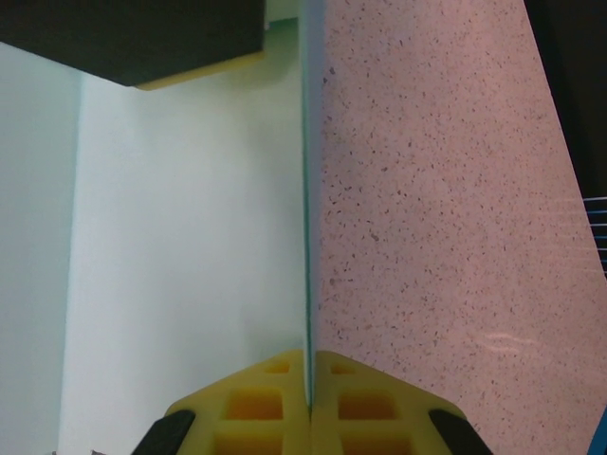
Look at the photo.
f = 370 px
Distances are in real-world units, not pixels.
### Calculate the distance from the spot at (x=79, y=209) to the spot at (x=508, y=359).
0.359 m

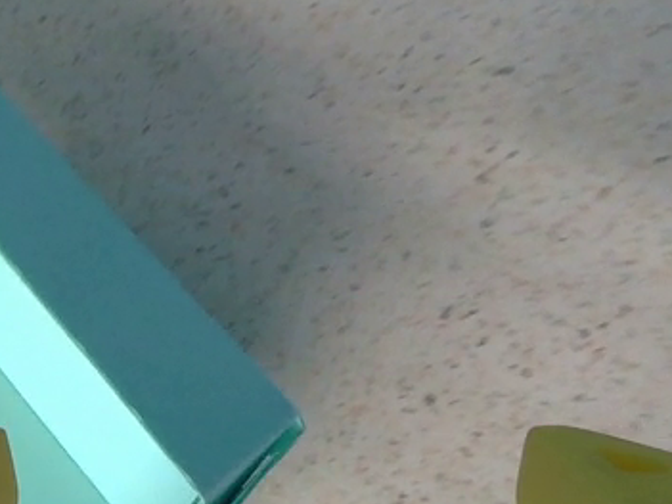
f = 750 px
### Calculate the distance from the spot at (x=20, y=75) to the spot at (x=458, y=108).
0.193 m

